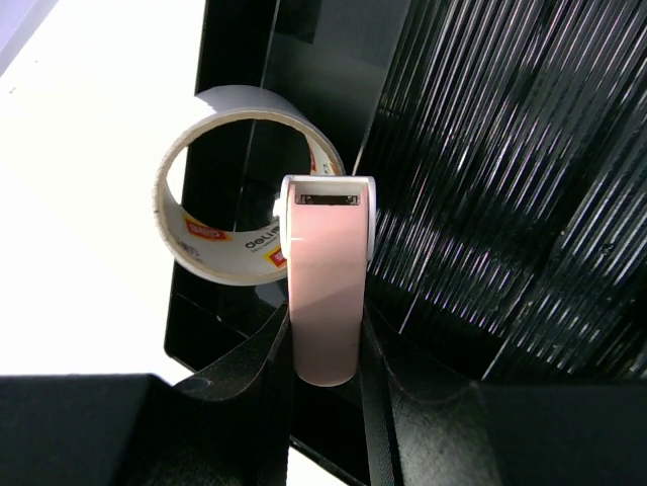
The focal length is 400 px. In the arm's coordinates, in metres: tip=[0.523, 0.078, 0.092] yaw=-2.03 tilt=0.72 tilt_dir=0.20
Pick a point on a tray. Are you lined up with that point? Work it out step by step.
Tray: at (485, 203)
Spot straight below the gripper: (393, 244)
Offset right in the image ≈ 0.043 m
Offset up in the image ≈ 0.026 m
Image right, in the arm's axes = (cos(yaw), sin(yaw)) = (cos(-2.03), sin(-2.03)) = (-0.443, -0.896)
Image up, in the arm's axes = (-sin(yaw), cos(yaw)) = (0.896, -0.443)
Move = offset right × image right + offset up × image up = 0.043 × (-0.443, -0.896) + 0.026 × (0.896, -0.443) = (0.004, -0.050) m
Goal = tip + move = (0.523, 0.078) + (0.004, -0.050) = (0.527, 0.028) m
Distance to move = √(0.004² + (-0.050)²) = 0.050 m
Lined up (within 0.02 m)? 0.050 ≥ 0.02, so no
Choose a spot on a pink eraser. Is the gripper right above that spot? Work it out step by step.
Pink eraser: at (326, 268)
Spot straight below the gripper: (393, 244)
Offset right in the image ≈ 0.014 m (measured parallel to the ground, though from here the point appears left of the landing spot)
Offset up in the image ≈ 0.024 m (measured parallel to the ground, though from here the point appears below the landing spot)
Image right, in the arm's axes = (cos(yaw), sin(yaw)) = (cos(-2.03), sin(-2.03)) = (-0.443, -0.896)
Image up, in the arm's axes = (-sin(yaw), cos(yaw)) = (0.896, -0.443)
Move = offset right × image right + offset up × image up = 0.014 × (-0.443, -0.896) + 0.024 × (0.896, -0.443) = (0.015, -0.023) m
Goal = tip + move = (0.523, 0.078) + (0.015, -0.023) = (0.538, 0.055) m
Distance to move = √(0.015² + (-0.023)²) = 0.027 m
Lined up (within 0.02 m)? 0.027 ≥ 0.02, so no
